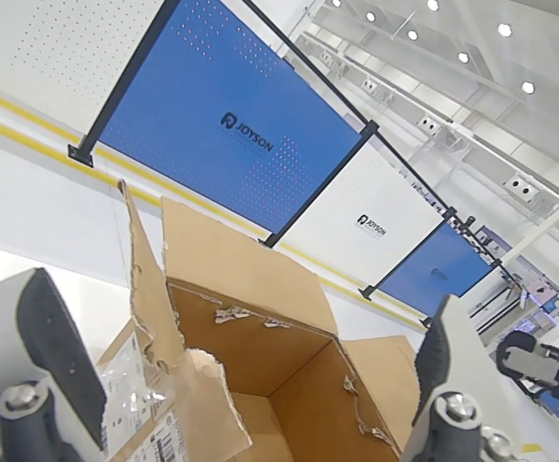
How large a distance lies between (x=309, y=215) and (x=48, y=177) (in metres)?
1.776

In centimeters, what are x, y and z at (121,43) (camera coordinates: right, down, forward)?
(-75.5, -89.7, 190.6)

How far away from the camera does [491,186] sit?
7.489 metres

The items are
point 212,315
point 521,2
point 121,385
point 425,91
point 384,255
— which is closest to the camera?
point 121,385

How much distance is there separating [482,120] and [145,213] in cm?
774.1

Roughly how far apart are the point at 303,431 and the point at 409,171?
2.785 m

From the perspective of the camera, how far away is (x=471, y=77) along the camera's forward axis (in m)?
8.302

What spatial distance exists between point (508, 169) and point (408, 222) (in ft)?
17.044

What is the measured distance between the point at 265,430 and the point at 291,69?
210.5 centimetres

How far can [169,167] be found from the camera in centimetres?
235.7

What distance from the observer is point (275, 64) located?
7.319 feet

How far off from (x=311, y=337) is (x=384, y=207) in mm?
2780

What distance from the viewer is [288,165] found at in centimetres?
264.9

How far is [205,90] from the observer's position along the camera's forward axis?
85.59 inches

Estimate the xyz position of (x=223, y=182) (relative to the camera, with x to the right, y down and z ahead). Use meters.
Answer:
(-0.356, -0.310, 2.544)

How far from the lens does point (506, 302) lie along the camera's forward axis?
15.595 ft

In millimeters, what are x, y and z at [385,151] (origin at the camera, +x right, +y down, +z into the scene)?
(735, -546, 2882)

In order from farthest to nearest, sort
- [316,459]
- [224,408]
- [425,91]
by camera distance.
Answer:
[425,91], [316,459], [224,408]

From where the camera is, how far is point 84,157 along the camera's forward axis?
207.4 centimetres

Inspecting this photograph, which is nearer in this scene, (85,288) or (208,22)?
(85,288)

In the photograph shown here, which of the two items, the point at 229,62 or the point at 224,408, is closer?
the point at 224,408

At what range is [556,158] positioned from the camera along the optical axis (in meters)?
7.446

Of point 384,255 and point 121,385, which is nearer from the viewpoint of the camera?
point 121,385
